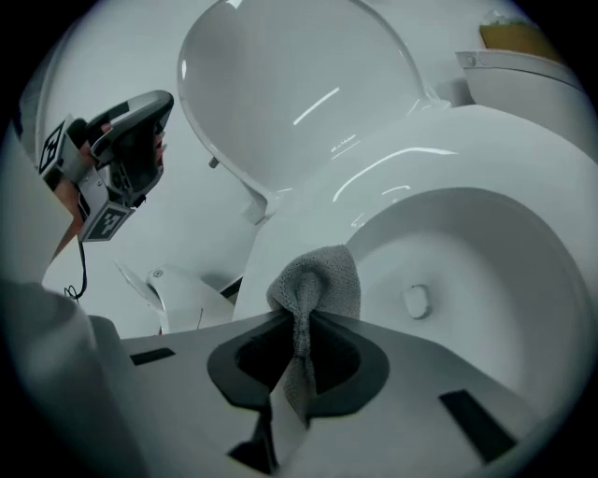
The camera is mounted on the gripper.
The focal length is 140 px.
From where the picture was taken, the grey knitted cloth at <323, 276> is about 10.9 centimeters away.
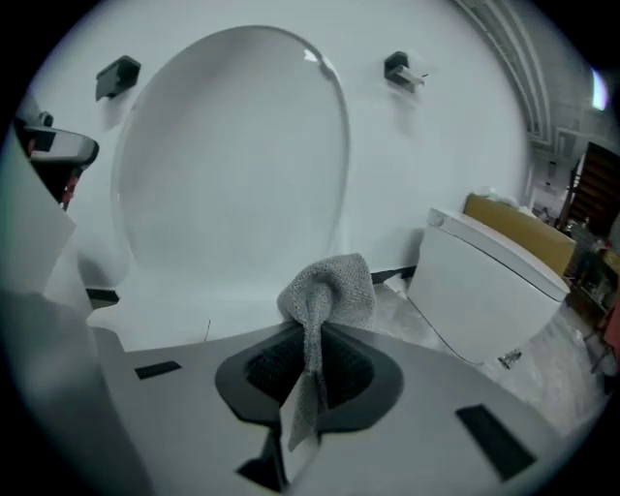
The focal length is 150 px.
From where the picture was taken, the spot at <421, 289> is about 66.6 centimeters away.
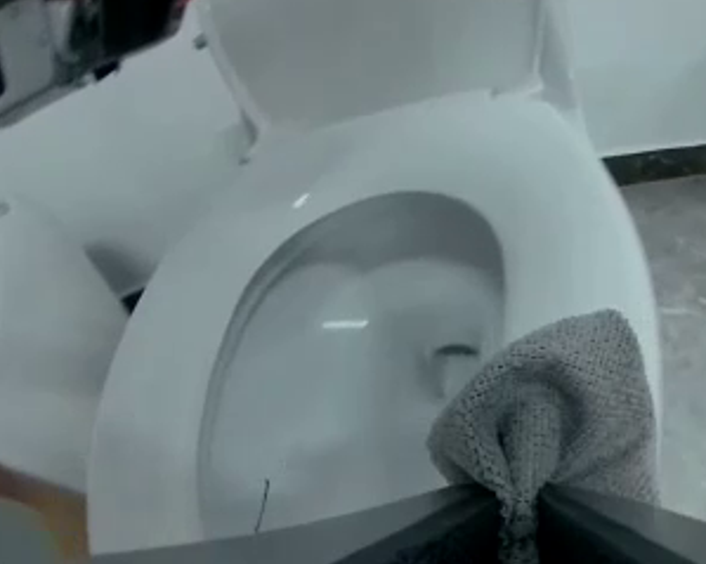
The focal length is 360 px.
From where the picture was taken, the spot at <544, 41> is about 27.7 centimeters away.
